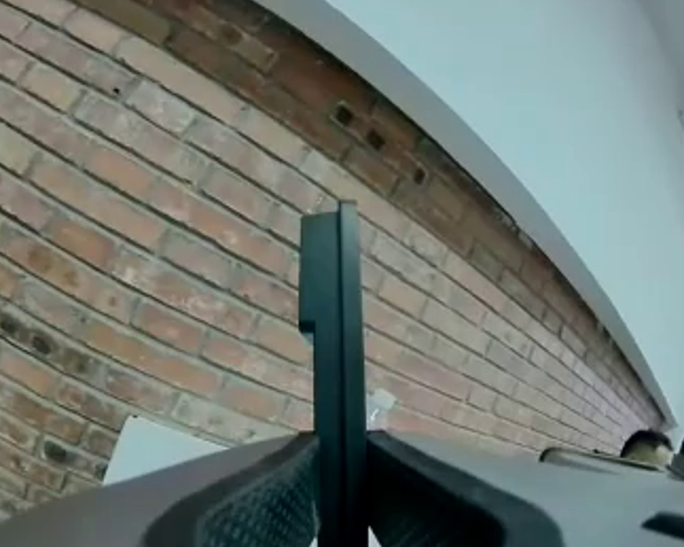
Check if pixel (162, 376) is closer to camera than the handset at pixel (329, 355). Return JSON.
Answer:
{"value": false}
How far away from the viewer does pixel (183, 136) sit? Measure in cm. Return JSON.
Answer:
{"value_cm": 45.1}
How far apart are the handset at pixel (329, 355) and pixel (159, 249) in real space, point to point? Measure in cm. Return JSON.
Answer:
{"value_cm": 44.3}
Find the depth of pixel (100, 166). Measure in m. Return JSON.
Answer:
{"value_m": 0.403}
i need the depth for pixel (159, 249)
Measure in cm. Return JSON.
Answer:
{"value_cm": 44.9}
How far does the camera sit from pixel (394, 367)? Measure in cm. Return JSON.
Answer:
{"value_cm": 63.8}
